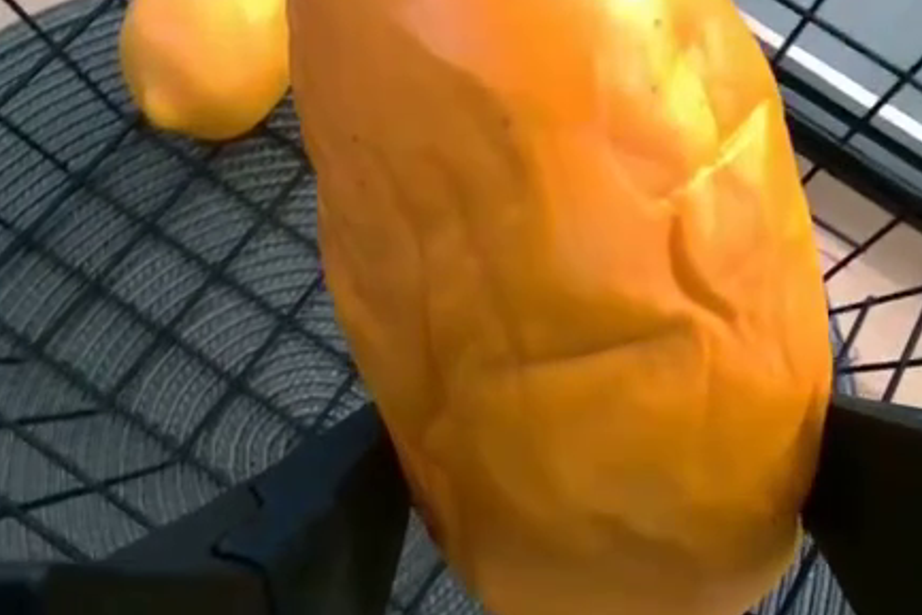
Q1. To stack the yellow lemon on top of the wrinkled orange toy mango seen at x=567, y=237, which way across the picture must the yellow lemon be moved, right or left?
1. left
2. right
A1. 2.

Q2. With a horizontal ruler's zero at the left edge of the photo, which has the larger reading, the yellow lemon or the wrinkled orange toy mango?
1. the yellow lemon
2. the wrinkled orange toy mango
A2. 2.

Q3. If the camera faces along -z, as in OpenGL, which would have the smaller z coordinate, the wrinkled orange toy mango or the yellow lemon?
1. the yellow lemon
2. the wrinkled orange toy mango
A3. 1.

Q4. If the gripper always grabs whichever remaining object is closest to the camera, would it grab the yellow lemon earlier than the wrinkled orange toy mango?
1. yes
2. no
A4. 2.

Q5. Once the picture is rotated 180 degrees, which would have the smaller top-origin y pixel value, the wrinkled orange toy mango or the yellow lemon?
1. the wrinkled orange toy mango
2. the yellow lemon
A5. 1.

